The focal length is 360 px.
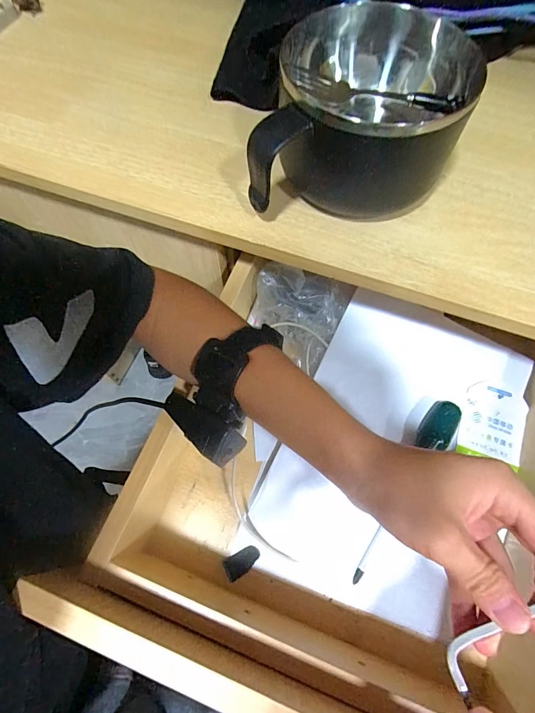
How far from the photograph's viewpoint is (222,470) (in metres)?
0.370

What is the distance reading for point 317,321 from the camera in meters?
0.399

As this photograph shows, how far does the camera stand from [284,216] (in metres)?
0.324

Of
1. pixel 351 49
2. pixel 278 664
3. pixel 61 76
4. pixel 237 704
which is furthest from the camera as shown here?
pixel 61 76

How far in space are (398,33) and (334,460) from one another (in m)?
0.322

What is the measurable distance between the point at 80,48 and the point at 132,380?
0.752 meters

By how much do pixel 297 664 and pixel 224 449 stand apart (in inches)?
6.19

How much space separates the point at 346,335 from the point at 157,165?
0.821ft

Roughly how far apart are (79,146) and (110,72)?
0.392ft

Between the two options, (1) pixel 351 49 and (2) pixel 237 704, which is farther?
(1) pixel 351 49

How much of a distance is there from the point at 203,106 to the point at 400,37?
194 millimetres

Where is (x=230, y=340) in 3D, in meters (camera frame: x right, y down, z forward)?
(-0.027, -0.010, 0.264)

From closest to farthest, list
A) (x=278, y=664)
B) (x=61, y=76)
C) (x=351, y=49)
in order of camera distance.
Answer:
(x=278, y=664)
(x=351, y=49)
(x=61, y=76)

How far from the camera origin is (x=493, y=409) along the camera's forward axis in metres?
0.375

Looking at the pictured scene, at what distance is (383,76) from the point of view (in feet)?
0.975

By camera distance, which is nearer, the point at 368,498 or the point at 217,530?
the point at 368,498

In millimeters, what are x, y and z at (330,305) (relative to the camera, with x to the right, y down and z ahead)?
(69, -54, 394)

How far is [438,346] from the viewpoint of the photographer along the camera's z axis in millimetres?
392

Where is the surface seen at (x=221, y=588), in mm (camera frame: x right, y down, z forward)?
(-43, 216, 317)

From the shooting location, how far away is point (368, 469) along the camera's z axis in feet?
0.672

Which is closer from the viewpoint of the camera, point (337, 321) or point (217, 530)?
point (217, 530)

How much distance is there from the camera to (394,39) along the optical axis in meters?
0.289

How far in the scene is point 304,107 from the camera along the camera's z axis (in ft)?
0.854
